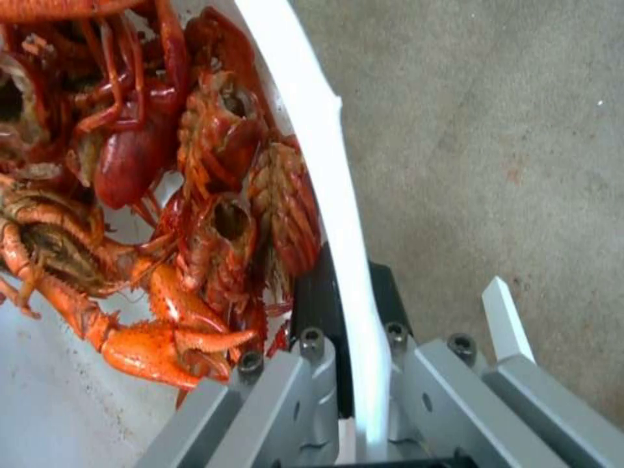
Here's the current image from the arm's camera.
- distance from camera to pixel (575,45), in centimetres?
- 57.3 cm
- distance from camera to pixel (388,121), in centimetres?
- 69.4 cm
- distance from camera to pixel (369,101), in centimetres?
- 69.9 cm
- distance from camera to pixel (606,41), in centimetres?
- 55.9 cm
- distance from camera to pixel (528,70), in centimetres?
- 59.8 cm
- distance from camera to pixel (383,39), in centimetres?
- 66.6 cm
